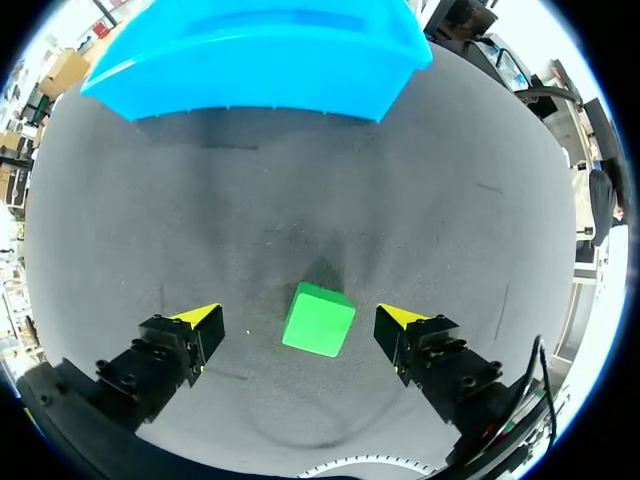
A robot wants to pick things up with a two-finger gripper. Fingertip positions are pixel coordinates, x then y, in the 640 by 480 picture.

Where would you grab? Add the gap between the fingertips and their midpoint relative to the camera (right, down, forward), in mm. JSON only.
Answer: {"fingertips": [[272, 299], [358, 325]], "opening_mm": 52, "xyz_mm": [5, 45, 113]}

